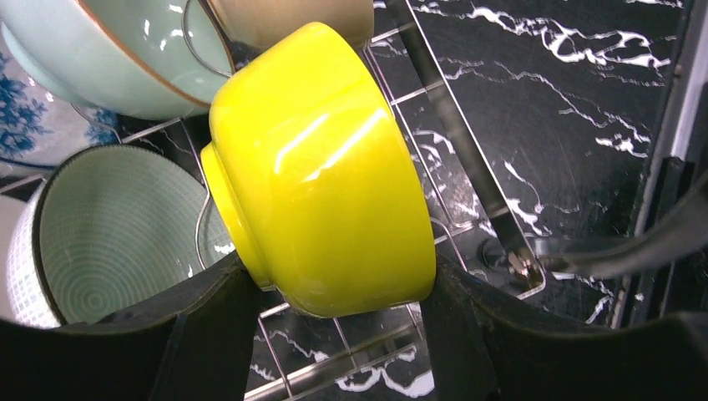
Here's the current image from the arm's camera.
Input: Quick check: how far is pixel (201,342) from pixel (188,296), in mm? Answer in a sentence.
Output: Measured in 3D, the distance from pixel (201,342) to pixel (188,296) is 12 mm.
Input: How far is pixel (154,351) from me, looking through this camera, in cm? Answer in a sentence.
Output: Seen from the camera, pixel (154,351) lies at a depth of 6.2 cm.
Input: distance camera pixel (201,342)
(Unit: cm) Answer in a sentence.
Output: Looking through the camera, pixel (201,342) is about 8.1 cm away.
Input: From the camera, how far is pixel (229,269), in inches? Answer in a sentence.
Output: In camera coordinates, pixel (229,269) has a depth of 4.2 in.
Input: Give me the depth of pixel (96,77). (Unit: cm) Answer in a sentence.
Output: Seen from the camera, pixel (96,77) lies at a depth of 14.3 cm.
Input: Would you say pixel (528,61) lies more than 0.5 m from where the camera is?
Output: Nope
